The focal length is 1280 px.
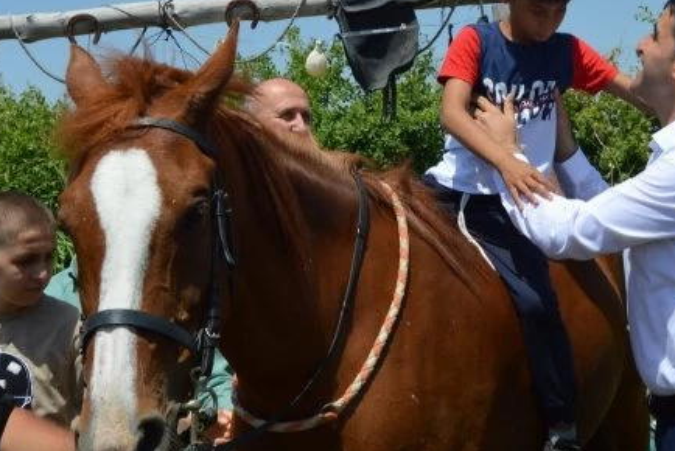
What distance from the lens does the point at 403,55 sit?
6415mm

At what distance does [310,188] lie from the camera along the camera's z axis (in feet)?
13.2

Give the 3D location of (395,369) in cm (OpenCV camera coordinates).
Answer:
(18, 45, 400)

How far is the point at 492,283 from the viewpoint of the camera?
4.41 metres

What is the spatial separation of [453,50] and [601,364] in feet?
4.39

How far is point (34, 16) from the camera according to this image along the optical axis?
7.31m

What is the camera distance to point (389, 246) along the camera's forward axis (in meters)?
4.19

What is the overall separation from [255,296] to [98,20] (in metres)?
3.89

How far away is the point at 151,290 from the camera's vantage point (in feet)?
10.6

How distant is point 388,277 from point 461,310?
0.94 ft

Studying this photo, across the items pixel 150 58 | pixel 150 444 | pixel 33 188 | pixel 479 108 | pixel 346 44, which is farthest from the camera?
pixel 33 188

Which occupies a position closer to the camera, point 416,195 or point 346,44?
point 416,195

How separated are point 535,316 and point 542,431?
0.43 metres

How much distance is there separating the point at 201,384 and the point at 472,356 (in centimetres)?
100

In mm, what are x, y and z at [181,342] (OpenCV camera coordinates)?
(-395, 296, 3242)

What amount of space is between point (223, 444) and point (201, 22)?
3.70 m

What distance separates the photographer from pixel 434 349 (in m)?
4.10

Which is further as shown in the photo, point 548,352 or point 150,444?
point 548,352

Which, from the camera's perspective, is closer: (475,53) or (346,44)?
(475,53)

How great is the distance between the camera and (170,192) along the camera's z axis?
10.8ft

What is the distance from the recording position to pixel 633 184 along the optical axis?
3720 millimetres

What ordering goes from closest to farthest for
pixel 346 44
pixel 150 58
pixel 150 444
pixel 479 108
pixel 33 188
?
pixel 150 444 → pixel 150 58 → pixel 479 108 → pixel 346 44 → pixel 33 188

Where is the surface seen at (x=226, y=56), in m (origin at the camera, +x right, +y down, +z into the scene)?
(-0.31, -0.47, 3.57)
